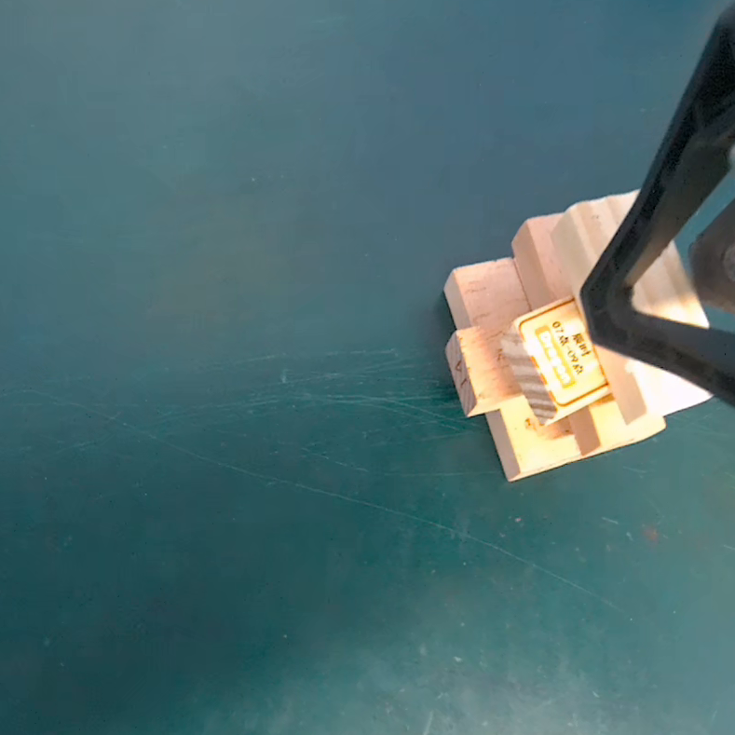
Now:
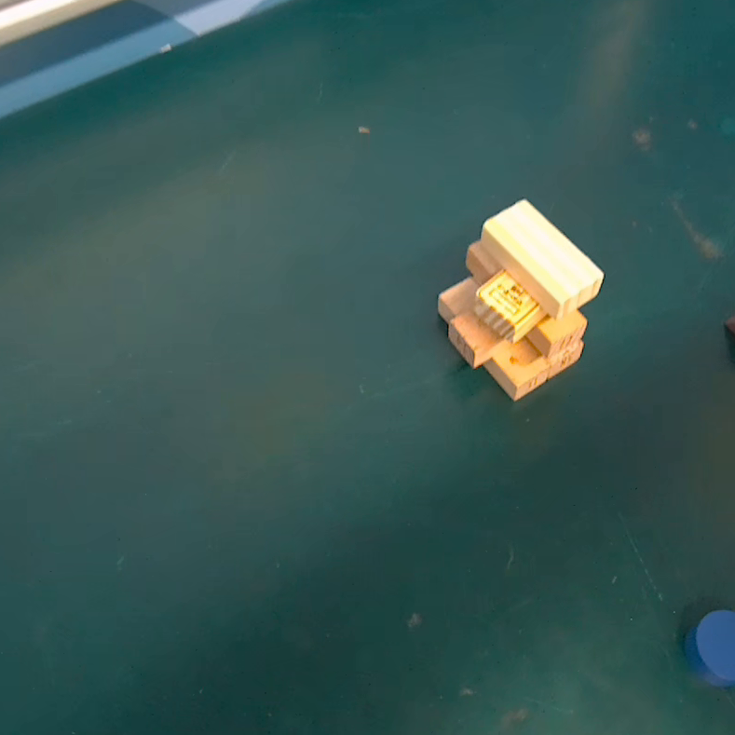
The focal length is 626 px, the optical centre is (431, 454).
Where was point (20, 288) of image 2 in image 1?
out of view
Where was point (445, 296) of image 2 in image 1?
[461, 276]
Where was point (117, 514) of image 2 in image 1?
out of view
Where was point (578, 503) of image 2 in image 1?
[547, 680]
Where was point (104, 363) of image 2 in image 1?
out of view
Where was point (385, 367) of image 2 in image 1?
[333, 352]
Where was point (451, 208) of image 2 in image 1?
[516, 124]
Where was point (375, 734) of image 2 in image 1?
out of view
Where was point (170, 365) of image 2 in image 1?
out of view
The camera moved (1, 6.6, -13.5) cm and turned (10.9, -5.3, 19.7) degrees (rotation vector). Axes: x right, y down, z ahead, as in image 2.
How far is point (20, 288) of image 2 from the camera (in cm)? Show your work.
Same point in image 1: out of view, so can't triangulate
Depth by eye ≈ 38.0 cm
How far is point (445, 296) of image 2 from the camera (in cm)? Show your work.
Same point in image 1: (461, 276)
Lens distortion: small, but non-square pixels can throw off triangulation
Depth by eye ≈ 36.8 cm
